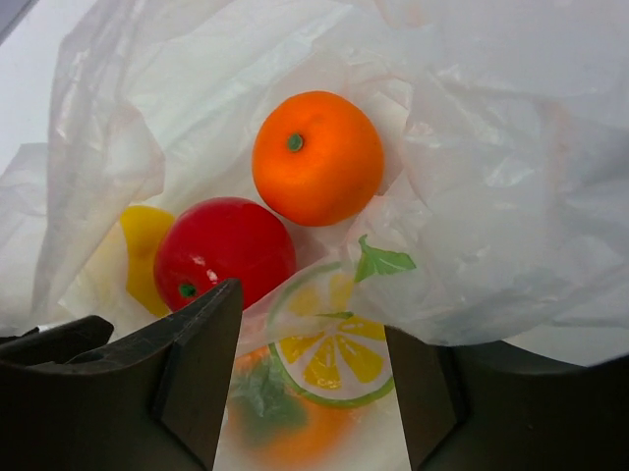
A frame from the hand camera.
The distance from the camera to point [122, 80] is 31.5 cm.
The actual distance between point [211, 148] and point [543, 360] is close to 25.6 cm.
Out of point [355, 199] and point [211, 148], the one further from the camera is point [211, 148].
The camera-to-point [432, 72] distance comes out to 22.2 cm.
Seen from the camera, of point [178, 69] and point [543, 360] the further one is point [178, 69].
